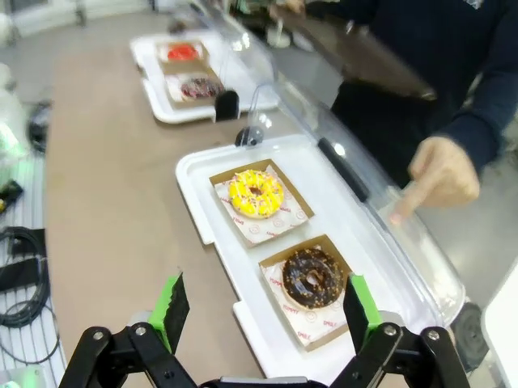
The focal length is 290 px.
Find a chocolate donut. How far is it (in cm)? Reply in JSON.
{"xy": [312, 274], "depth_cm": 41.5}
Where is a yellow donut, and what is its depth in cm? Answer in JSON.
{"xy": [256, 193], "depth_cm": 49.1}
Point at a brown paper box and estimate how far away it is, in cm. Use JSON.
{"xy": [322, 240], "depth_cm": 45.8}
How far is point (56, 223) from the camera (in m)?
0.411
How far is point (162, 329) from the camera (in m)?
0.096
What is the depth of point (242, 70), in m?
0.774
